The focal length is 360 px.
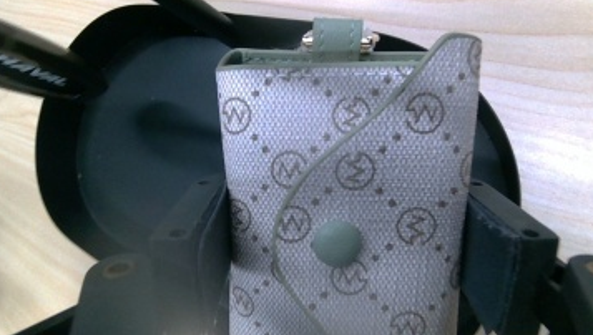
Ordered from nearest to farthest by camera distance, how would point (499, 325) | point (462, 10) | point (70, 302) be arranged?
point (499, 325) < point (462, 10) < point (70, 302)

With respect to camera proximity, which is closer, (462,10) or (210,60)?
(462,10)

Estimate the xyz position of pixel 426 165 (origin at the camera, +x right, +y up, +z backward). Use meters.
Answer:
(0.025, 0.000, -0.069)

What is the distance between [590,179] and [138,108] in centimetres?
25.2

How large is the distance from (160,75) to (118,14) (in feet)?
0.141

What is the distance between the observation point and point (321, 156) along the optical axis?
2.83 inches

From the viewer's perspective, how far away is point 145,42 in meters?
0.253

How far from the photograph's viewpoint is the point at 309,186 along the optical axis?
73 millimetres

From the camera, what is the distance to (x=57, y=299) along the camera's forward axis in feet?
0.864

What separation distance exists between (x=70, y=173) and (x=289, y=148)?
0.825ft

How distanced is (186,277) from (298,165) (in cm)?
3.0

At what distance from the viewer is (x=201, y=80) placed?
227mm

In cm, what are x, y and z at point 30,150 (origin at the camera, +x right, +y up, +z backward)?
(-22.2, 1.4, -30.4)

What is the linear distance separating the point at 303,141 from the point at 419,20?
13.3cm

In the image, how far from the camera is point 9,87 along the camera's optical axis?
0.203 m

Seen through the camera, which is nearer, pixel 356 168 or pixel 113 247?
pixel 356 168

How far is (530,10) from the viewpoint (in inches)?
5.97

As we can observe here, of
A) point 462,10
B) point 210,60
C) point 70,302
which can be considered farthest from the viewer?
point 70,302

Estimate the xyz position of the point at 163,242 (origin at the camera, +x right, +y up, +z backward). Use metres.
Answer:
(-0.024, -0.014, -0.065)

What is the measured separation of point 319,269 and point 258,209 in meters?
0.018

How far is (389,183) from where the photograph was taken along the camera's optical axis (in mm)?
71

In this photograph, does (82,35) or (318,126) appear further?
(82,35)

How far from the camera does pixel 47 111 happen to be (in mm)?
253
